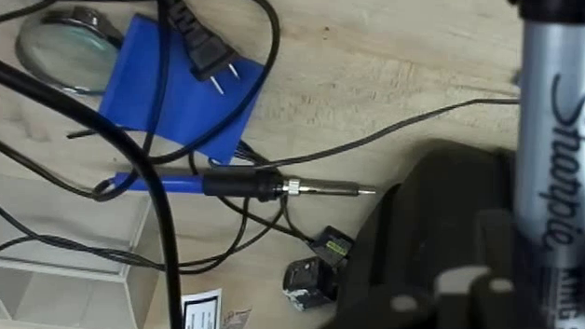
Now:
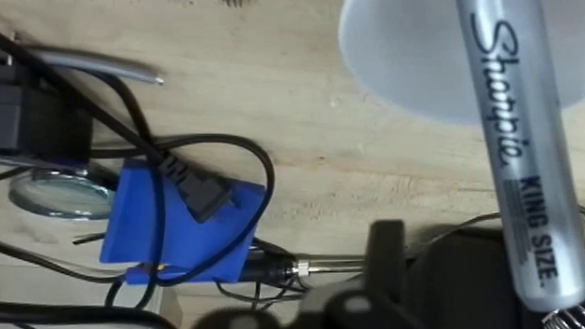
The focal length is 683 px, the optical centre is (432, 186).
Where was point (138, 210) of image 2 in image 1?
[141, 65]
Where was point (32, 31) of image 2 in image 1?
out of view
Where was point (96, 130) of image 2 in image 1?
out of view
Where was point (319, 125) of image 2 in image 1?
out of view
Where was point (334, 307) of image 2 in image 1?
on the gripper
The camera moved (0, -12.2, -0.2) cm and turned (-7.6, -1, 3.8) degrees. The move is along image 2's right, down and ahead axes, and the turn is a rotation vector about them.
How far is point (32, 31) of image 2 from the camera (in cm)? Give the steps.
In image 1: out of view, so can't triangulate
Estimated depth ≈ 28.1 cm
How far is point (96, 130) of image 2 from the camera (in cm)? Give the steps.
In image 1: out of view, so can't triangulate
Estimated depth ≈ 35.4 cm
